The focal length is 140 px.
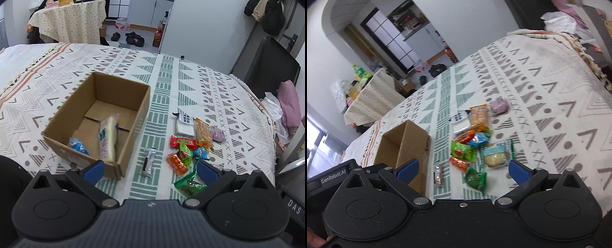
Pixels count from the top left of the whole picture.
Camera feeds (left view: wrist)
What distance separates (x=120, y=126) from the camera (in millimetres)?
325

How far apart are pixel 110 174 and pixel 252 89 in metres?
0.78

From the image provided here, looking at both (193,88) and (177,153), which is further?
(193,88)

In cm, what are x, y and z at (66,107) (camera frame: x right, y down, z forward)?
(-17.0, -3.9, 24.5)

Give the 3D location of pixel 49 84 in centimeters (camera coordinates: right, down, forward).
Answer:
(-36.5, -15.2, 39.2)

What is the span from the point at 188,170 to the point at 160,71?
1.344 feet

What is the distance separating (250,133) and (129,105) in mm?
423

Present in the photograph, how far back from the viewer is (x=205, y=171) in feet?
0.36

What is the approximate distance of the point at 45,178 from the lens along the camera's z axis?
69 millimetres

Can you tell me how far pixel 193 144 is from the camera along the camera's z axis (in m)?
0.33

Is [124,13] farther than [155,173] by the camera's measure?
Yes

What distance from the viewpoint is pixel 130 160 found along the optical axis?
29.6 cm

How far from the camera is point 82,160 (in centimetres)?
21.3

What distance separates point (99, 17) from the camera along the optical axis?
0.75 meters

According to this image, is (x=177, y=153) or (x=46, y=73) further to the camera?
(x=46, y=73)

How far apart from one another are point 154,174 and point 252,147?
1.129ft

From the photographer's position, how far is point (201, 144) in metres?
0.32

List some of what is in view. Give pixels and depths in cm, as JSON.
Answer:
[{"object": "cardboard box", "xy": [99, 122], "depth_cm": 32.9}]
